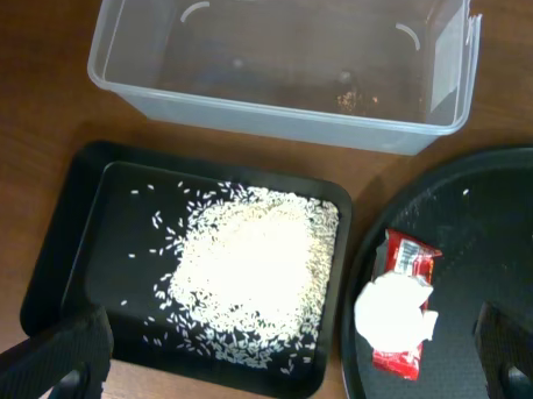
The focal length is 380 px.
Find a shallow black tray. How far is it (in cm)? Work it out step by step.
Pixel: (87, 272)
Endpoints: (45, 243), (338, 295)
Size in the image = sqrt((338 - 45)^2 + (295 - 243)^2) = 298 px
Physical size ≈ 27.3 cm
Depth = focal length * physical size / size in the image = 380 * 27.3 / 298 = 34.8 cm
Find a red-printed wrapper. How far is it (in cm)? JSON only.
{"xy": [405, 257], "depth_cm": 32.7}
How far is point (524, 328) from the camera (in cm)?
7.6
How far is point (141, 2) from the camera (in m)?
0.37
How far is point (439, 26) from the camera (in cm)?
39.0
